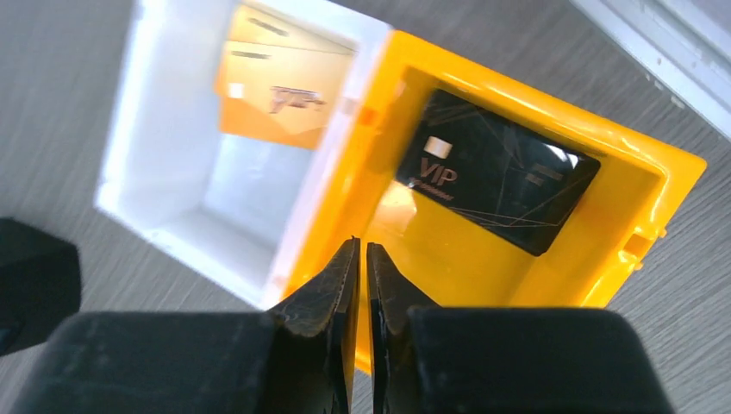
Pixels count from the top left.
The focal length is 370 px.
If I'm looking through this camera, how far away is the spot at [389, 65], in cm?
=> about 14.4 cm
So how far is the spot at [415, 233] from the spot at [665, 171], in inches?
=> about 5.2 in
